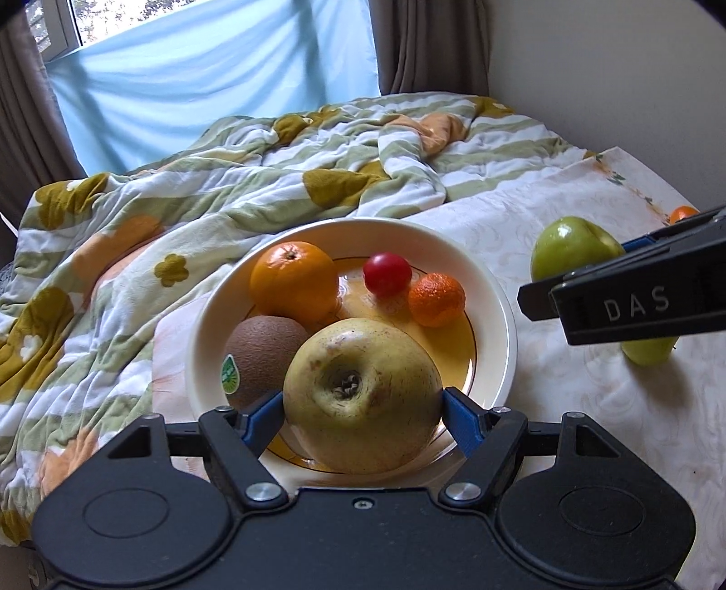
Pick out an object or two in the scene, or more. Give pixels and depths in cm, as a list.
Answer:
- yellow apple (363, 395): 11.5 cm
- cream bowl (495, 290): 19.1 cm

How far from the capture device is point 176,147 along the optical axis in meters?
1.085

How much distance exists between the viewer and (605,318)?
0.081 metres

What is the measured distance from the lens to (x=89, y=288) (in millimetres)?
556

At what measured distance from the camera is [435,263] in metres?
0.230

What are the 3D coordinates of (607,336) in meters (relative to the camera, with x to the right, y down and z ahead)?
(0.074, 0.006, 0.082)

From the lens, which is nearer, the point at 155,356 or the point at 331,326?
the point at 331,326

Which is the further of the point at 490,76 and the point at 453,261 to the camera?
the point at 490,76

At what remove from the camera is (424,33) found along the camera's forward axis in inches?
36.75

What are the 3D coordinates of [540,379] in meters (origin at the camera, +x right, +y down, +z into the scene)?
(0.111, 0.038, 0.188)

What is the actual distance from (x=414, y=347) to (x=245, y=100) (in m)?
1.371

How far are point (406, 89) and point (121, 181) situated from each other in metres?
1.084

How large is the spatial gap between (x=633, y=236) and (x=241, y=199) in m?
0.669

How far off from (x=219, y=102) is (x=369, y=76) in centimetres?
63.8

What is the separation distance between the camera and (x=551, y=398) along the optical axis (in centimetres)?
17.9

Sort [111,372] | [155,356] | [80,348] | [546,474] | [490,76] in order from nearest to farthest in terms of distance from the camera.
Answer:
1. [546,474]
2. [155,356]
3. [111,372]
4. [80,348]
5. [490,76]

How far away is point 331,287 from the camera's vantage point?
21.1 centimetres

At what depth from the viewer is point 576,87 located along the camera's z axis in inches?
27.96
